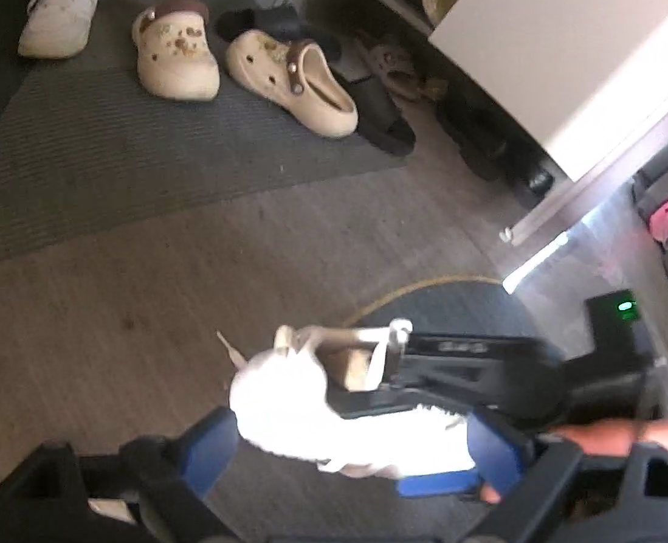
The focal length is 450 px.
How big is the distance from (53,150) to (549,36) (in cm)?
76.3

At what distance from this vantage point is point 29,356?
0.317 meters

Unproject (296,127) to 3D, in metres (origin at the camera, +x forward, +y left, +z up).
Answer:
(0.688, 0.060, 0.227)

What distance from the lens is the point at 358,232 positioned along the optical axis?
1.990ft

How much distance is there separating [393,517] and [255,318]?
243mm

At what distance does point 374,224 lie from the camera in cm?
63.2

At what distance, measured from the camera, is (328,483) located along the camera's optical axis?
380 mm

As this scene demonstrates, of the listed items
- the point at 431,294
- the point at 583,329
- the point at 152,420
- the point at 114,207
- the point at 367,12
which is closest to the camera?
the point at 152,420

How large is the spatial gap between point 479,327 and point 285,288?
291mm

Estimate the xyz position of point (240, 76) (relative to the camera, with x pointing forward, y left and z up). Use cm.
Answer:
(67.4, 15.4, 31.8)

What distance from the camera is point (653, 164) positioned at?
61.94 inches

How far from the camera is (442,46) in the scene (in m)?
0.762

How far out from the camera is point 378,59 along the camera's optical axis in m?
0.964

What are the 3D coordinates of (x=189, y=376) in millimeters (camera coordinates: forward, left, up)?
(384, 131, -92)

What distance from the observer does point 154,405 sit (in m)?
0.352

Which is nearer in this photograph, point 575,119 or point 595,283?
point 575,119

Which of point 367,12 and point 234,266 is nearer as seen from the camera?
point 234,266

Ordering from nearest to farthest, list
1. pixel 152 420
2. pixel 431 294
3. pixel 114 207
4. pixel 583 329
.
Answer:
pixel 152 420
pixel 114 207
pixel 431 294
pixel 583 329

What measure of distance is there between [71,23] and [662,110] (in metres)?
0.924

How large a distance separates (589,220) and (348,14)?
0.883 m

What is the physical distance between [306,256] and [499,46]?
0.532 metres

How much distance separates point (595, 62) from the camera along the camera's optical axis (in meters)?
0.597

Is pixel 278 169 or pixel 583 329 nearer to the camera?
pixel 278 169
